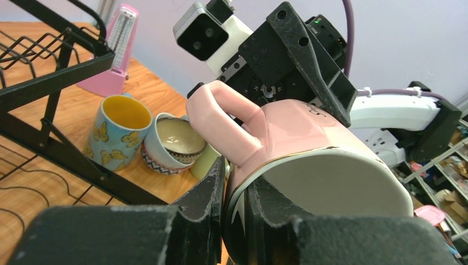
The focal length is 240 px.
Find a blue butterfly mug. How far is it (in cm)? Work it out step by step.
Pixel: (112, 151)
Edge pixels: (95, 118), (140, 143)
Apparent size = √((140 − 95)² + (143 − 118)²) = 51 px
Actual size ≈ 8.0 cm
Depth = focal length × actual size ÷ apparent size = 240 × 8.0 ÷ 51 = 37.6 cm
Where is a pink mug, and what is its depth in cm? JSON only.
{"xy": [291, 146], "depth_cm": 10.5}
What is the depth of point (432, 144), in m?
0.416
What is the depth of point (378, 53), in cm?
64.8
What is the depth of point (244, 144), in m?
0.112
